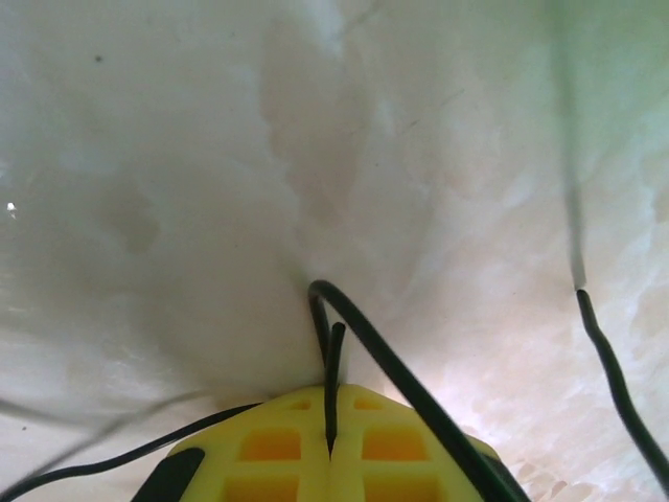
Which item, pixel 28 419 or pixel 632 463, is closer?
pixel 28 419

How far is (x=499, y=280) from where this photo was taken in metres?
0.089

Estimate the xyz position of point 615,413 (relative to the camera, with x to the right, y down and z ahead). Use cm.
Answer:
(10.5, 5.8, 14.9)

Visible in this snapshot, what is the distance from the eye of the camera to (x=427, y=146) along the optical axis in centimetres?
6.6

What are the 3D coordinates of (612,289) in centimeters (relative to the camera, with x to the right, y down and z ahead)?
(7.3, 0.9, 10.4)

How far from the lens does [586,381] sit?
12.8 cm

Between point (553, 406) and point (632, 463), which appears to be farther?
point (632, 463)

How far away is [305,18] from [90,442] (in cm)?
8.5

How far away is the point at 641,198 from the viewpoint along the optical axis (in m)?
0.088

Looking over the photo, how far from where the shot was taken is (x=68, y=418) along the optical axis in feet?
0.246

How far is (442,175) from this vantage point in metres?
0.070

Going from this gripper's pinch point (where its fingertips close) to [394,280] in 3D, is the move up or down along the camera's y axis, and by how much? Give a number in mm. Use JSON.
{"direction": "up", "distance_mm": 29}

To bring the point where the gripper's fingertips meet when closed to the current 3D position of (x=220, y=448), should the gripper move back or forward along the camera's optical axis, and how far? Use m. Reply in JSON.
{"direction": "back", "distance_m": 0.029}

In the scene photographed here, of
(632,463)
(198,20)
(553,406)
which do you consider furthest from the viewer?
(632,463)

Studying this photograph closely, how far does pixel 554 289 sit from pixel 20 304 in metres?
0.106

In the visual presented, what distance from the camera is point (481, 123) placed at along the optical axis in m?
0.067

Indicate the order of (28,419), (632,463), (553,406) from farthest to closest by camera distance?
(632,463), (553,406), (28,419)

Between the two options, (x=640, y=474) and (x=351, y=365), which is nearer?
(x=351, y=365)

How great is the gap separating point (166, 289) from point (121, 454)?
0.043 m

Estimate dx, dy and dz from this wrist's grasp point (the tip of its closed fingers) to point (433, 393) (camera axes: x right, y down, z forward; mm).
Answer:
(26, 2, 12)

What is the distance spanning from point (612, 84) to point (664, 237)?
0.165 feet

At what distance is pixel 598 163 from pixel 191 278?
0.079 m

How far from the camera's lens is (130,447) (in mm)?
84

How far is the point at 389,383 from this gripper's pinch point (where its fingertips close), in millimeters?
15

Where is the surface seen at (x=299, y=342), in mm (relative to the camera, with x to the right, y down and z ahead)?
(-6, 17, 82)

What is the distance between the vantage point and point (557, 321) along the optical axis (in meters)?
0.105
